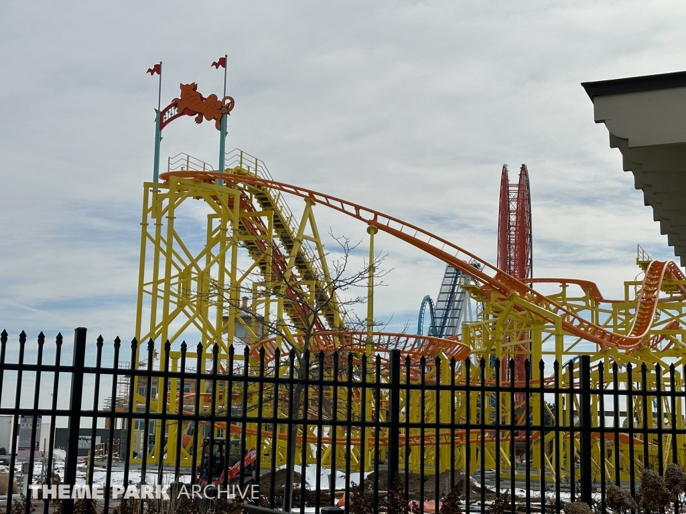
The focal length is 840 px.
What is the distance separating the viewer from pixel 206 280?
21.4m

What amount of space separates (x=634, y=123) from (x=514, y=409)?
9.47ft

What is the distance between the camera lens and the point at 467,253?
21891 mm

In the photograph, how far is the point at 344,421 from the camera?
632 cm

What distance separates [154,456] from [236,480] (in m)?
6.35

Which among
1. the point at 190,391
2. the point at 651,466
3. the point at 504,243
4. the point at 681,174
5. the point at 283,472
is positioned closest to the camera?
the point at 681,174

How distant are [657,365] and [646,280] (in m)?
19.4

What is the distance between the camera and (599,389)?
6852 millimetres

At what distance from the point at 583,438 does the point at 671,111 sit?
132 inches

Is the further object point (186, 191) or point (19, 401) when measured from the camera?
point (186, 191)

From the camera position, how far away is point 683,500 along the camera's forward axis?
31.0ft

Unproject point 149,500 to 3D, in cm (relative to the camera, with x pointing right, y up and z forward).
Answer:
(-149, -188, 646)

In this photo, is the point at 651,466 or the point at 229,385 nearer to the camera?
the point at 229,385

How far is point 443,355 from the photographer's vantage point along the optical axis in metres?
21.3

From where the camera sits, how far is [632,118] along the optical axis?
14.2 feet

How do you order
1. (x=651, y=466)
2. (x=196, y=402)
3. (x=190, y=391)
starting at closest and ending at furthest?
(x=196, y=402) → (x=651, y=466) → (x=190, y=391)

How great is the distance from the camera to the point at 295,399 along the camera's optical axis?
6914 millimetres

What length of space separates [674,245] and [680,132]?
2305mm

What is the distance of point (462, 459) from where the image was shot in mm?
20250

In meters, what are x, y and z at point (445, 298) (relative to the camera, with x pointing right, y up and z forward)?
(5.30, -2.14, 43.53)

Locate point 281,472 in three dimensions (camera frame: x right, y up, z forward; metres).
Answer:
(-1.33, -4.61, 17.95)

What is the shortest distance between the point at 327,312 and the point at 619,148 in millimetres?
23087

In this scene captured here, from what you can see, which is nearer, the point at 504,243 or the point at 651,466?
the point at 651,466
